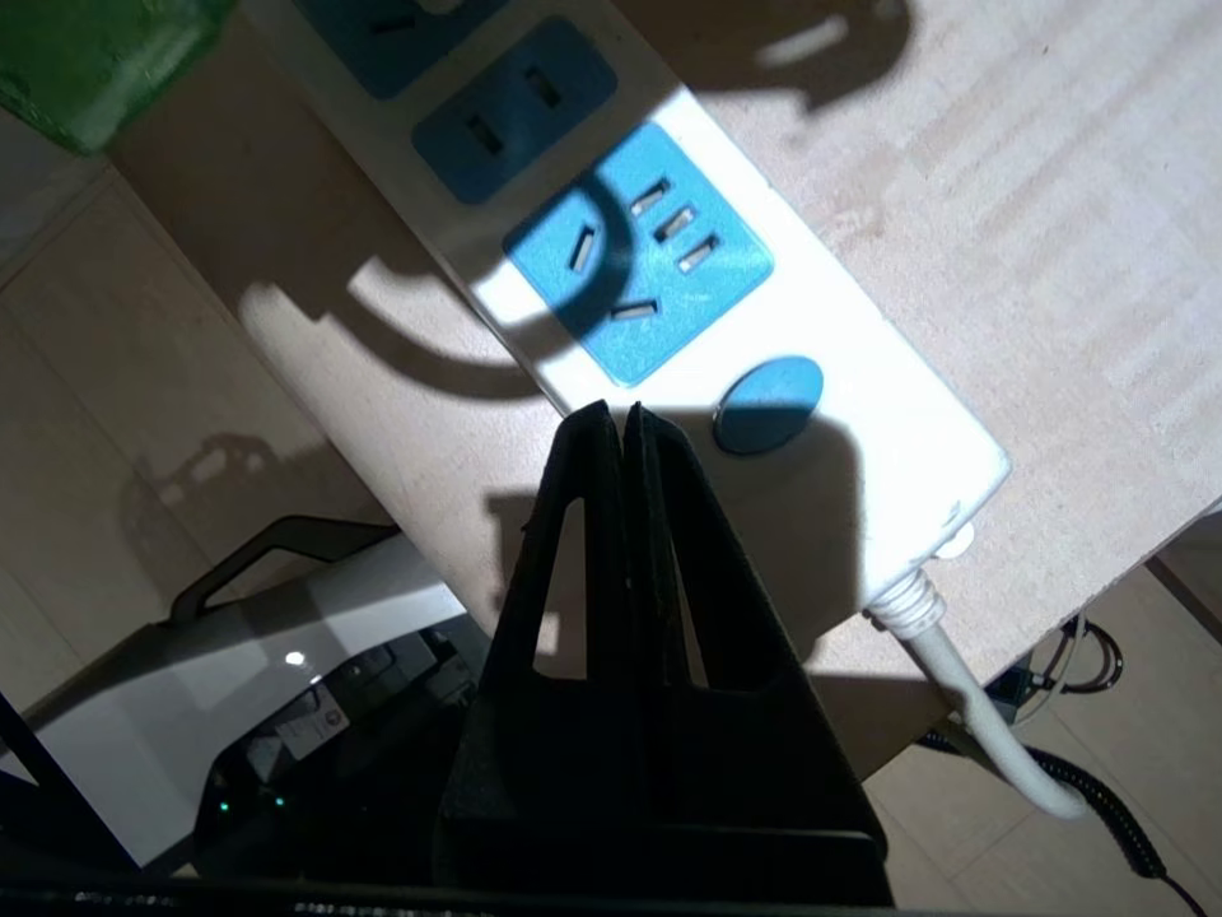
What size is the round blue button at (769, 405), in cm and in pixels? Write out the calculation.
Actual size ≈ 2.0 cm
Opposite edges: (714, 437), (823, 375)
Size in pixels = √((823 − 714)² + (437 − 375)²) = 125 px
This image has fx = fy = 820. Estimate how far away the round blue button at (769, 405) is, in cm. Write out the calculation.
Depth = focal length × actual size / size in pixels = 820 × 2.0 / 125 = 13.1 cm
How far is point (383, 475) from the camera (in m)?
0.183
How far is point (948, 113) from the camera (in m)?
0.159
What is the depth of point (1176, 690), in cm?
88.6
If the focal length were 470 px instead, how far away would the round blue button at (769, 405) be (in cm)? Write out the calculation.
Depth = focal length × actual size / size in pixels = 470 × 2.0 / 125 = 7.5 cm
